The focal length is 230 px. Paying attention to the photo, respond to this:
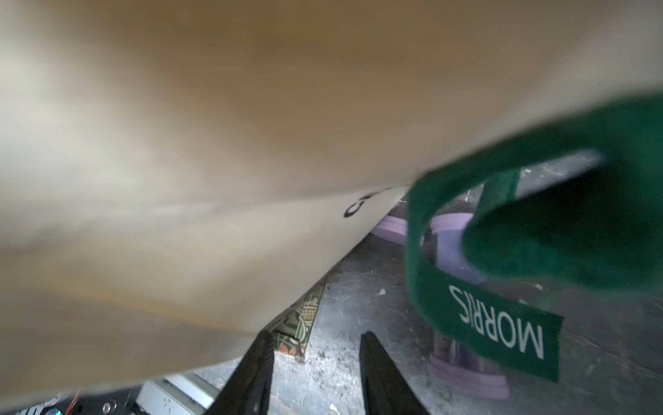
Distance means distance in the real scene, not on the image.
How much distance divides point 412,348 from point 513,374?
66mm

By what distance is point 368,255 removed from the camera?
0.674ft

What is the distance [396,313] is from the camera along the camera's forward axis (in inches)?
7.41

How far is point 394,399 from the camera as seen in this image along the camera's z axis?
0.060m

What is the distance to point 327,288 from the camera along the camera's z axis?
0.677 ft

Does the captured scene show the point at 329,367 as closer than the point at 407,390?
No

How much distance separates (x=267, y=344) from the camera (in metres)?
0.086

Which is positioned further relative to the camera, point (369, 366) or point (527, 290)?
point (527, 290)

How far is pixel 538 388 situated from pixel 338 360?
0.445 ft

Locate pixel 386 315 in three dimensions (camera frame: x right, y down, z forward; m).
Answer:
(0.054, 0.082, 0.190)

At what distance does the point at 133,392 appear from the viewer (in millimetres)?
227

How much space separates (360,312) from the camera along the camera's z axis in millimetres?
195

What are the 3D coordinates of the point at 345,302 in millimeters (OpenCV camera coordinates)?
(21, 76, 200)

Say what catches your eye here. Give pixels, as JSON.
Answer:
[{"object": "purple hourglass", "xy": [465, 369]}]

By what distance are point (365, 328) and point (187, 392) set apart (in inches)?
6.81

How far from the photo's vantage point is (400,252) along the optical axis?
0.200 m

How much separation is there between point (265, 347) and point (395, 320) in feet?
0.448
